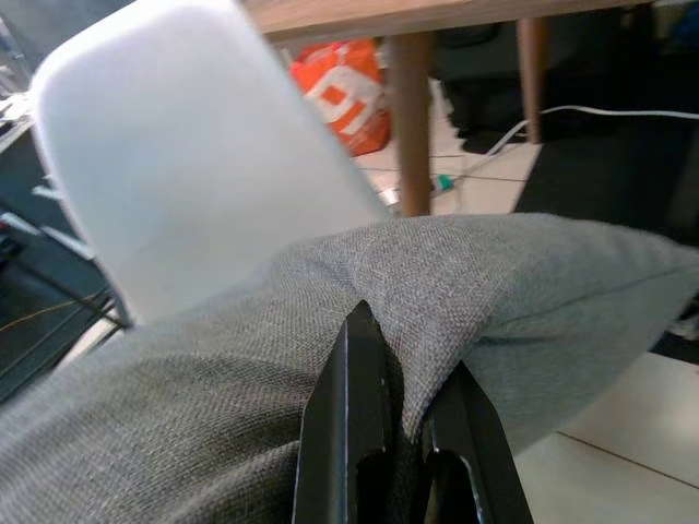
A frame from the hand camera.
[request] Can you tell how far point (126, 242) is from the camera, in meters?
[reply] Point (126, 242) sits about 0.441 meters away.
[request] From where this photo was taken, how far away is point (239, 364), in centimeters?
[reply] It's 10.1 centimeters away.
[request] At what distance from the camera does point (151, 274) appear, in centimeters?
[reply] I'd estimate 45.5 centimeters.
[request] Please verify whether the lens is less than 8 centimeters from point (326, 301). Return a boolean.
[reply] False
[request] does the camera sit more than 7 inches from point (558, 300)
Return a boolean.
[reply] False
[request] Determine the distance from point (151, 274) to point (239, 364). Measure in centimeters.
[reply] It comes to 39.6 centimeters.
